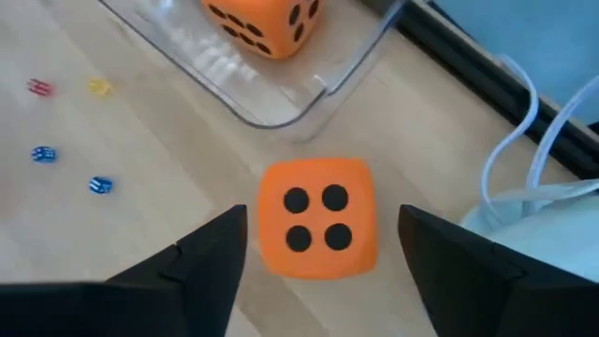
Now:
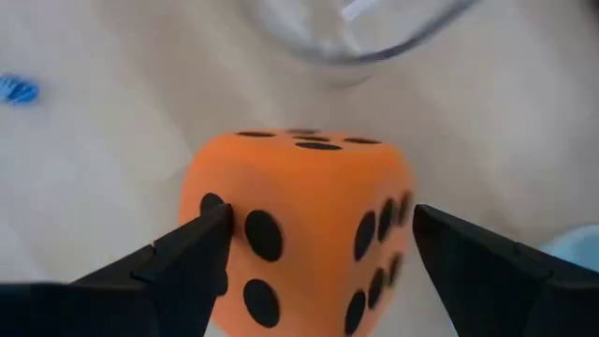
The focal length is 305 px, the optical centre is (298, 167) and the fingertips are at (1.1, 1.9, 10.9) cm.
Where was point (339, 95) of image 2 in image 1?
[301, 147]
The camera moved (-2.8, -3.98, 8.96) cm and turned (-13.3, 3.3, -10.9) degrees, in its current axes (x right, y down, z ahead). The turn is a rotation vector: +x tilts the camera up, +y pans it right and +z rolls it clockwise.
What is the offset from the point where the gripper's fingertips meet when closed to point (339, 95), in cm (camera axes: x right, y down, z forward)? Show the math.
Same point in image 1: (301, 147)
Lens distortion: small
With the camera's turn undone = (301, 147) rotated by (13.3, -3.3, 10.9) degrees = (294, 73)
Shift in x = 294 − 339 = -45 px
Pixels from centre = 294 − 298 = -4 px
Depth = (focal length × move right − pixels from centre × move ahead) ÷ shift = (305 × (-2.8) − (-4) × 8.96) ÷ (-45) = (-854 − (-35.84)) ÷ (-45) = -818.16 ÷ (-45) = 18.2 cm
Right of the camera = (x − centre x) × depth ÷ focal length = (339 − 298) × 18.2 ÷ 305 = 2.4 cm
Down from the camera = (y − centre y) × depth ÷ focal length = (95 − 167) × 18.2 ÷ 305 = -4.3 cm
From the fingertips = (right, down, depth) − fingertips = (2.4, -4.3, 18.2) − (1.1, 1.9, 10.9) = (1.3, -6.2, 7.3) cm
Would the fingertips close on that exact spot? no
